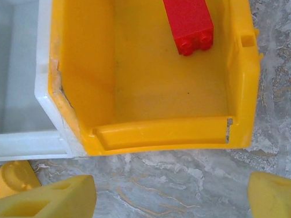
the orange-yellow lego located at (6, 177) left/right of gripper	left
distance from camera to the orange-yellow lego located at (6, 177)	19 cm
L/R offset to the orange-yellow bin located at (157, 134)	left by 1 cm
